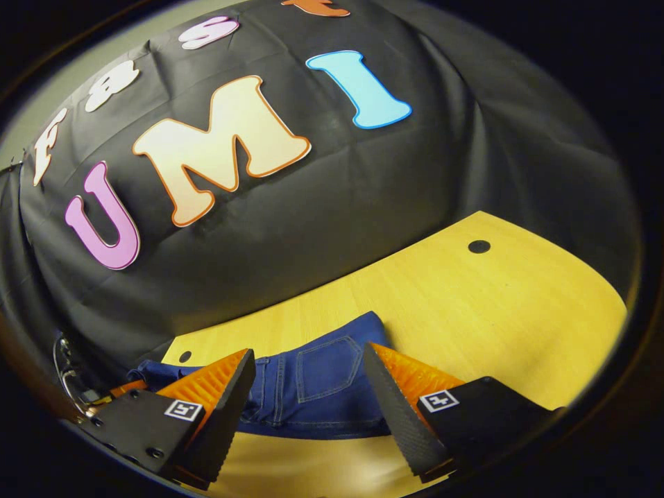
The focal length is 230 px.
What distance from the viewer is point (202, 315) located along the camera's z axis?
57.1cm

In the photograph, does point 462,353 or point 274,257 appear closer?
point 462,353

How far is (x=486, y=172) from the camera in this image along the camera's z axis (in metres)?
0.55

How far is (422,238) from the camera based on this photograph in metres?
0.61

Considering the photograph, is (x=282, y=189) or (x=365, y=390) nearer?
(x=365, y=390)

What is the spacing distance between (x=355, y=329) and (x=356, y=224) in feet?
0.94

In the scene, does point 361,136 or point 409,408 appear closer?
point 409,408

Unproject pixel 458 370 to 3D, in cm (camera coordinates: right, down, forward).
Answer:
(20.6, 20.9, 26.0)

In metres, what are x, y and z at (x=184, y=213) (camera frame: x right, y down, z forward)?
(-0.349, -0.101, 0.446)

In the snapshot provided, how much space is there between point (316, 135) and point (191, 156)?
0.967 feet

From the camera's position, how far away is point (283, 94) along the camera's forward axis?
1.284 feet

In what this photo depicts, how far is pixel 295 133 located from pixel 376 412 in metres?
0.61

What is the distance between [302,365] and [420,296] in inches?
11.62

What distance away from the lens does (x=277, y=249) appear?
53.3cm

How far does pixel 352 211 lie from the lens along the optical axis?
529 millimetres

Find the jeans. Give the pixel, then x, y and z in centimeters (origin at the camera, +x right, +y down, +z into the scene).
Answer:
[313, 388], at (-2.4, 26.8, 31.1)

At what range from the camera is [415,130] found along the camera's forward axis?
476 millimetres

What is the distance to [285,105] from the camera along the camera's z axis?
40.3cm
